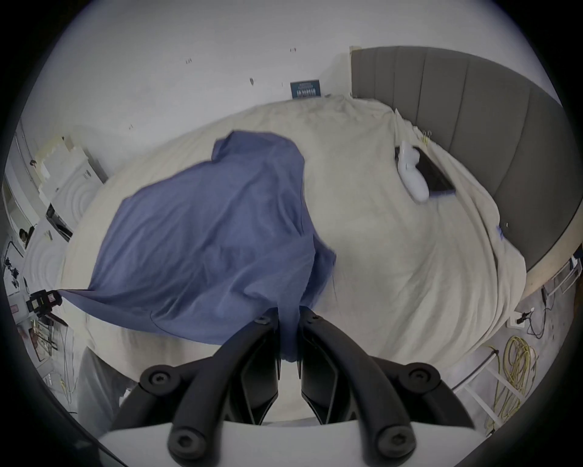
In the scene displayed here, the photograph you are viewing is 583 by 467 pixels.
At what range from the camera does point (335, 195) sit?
28.1 cm

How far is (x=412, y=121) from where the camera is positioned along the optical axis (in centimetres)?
36.7

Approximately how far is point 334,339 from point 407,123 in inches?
22.47

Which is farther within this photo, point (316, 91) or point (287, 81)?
point (316, 91)

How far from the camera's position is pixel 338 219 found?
25.3 centimetres

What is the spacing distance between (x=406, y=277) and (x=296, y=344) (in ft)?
0.566

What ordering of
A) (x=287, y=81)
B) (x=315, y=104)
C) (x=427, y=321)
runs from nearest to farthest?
(x=427, y=321)
(x=315, y=104)
(x=287, y=81)

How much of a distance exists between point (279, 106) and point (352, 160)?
67.1 cm

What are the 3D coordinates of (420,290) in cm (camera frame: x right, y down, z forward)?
(15.9, 7.1, 16.9)

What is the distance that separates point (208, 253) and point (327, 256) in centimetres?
17.9

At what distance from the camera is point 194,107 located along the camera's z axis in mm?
794

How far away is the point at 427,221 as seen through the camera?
21.8 centimetres

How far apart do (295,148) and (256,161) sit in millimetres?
95

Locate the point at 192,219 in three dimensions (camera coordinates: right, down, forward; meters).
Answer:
(-0.191, -0.027, 0.297)

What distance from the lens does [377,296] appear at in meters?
0.181

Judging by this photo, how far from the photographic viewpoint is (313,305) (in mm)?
189

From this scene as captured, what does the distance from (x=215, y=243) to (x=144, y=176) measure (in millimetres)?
637

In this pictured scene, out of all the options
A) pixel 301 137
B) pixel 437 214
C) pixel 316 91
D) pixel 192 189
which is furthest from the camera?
pixel 316 91

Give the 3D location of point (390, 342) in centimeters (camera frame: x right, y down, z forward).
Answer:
(11.0, 12.1, 14.7)

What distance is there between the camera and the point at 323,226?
0.251m

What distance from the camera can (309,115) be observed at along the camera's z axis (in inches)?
20.80

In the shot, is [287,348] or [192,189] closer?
[287,348]

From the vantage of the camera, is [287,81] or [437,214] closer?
[437,214]
